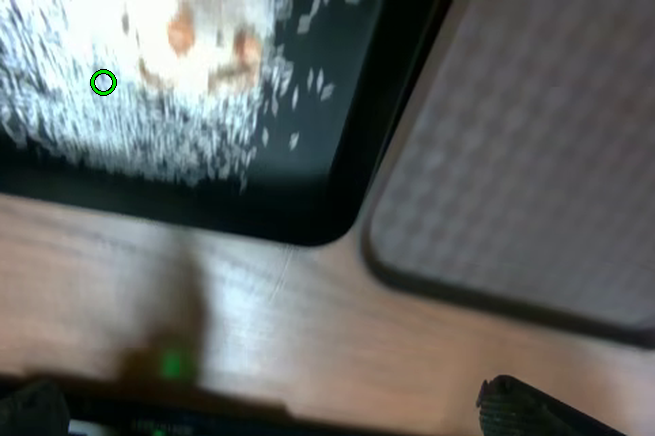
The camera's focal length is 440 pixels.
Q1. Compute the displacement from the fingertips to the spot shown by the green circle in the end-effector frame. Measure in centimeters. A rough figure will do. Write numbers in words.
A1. left eight centimetres, then up five centimetres, then forward seventeen centimetres

